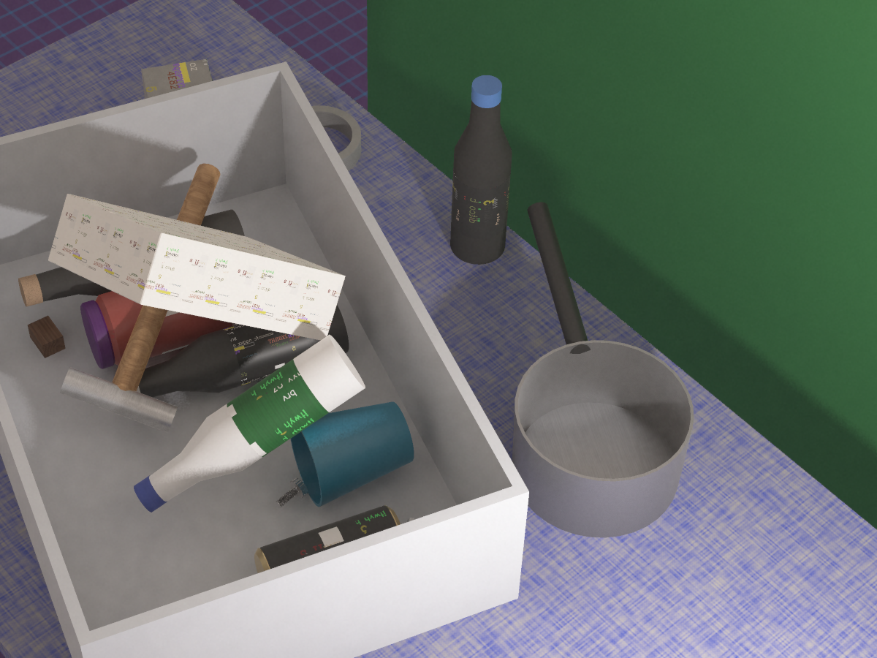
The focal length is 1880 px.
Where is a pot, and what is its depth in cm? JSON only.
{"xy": [596, 421], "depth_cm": 188.9}
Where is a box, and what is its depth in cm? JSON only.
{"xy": [194, 269], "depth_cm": 166.5}
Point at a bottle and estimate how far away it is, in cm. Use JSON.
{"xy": [231, 359], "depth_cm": 186.4}
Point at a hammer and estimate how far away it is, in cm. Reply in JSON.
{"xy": [142, 339], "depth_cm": 184.5}
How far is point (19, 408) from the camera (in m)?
1.88
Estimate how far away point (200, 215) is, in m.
1.94
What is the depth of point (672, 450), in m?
1.86
